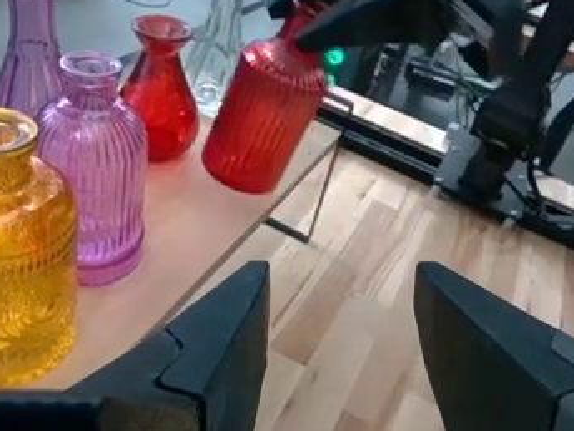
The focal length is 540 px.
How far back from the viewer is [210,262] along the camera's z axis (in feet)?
1.180

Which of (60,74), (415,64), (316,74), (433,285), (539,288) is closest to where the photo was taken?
(433,285)

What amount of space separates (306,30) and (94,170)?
14.0 centimetres

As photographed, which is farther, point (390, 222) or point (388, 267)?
point (390, 222)

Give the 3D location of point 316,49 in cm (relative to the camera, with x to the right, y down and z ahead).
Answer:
(1.8, -9.7, 31.1)

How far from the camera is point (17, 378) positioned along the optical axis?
259 millimetres

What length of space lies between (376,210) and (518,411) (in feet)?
2.073

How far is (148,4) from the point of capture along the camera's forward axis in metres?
3.314

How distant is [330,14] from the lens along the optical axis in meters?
0.298

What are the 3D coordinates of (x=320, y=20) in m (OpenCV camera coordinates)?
(0.019, -0.110, 0.300)

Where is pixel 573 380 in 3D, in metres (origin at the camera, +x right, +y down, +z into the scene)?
(0.033, 0.019, 0.061)

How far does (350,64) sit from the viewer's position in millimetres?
2134

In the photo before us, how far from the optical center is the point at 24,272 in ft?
0.730

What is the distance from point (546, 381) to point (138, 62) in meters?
0.386

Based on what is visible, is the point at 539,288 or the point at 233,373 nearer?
the point at 233,373

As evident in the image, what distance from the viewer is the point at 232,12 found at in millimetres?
468

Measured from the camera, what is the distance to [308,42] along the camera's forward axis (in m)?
0.308

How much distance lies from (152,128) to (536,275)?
0.501 m

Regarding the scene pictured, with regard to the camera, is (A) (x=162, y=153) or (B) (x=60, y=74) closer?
(B) (x=60, y=74)

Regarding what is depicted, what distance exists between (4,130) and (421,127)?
763 mm

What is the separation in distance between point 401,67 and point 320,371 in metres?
2.775

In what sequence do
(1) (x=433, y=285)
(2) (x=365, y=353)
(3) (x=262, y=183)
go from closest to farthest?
(1) (x=433, y=285), (3) (x=262, y=183), (2) (x=365, y=353)

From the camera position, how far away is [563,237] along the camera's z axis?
0.718m
